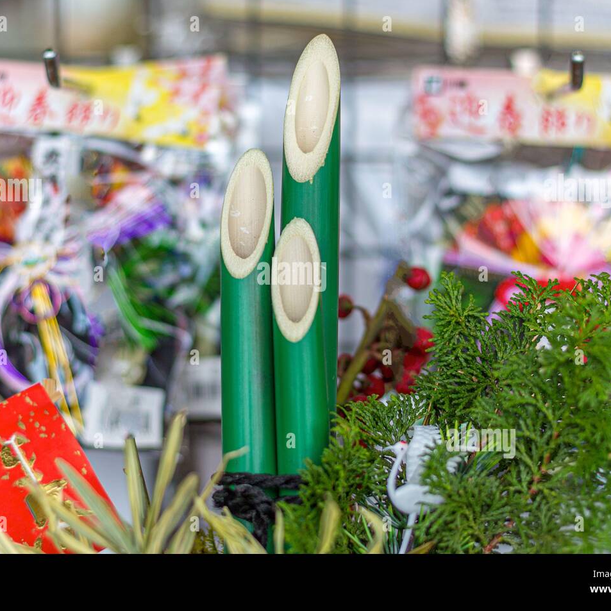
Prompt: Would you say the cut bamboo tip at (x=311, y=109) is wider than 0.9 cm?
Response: Yes

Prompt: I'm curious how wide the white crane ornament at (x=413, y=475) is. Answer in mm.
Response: 23 mm

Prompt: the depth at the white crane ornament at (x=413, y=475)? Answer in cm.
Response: 32.6 cm

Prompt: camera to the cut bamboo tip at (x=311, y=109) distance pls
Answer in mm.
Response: 324 mm

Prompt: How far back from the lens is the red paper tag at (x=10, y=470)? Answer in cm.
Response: 34.7 cm

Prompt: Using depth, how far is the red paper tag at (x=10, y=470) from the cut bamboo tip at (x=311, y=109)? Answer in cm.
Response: 18.6 cm

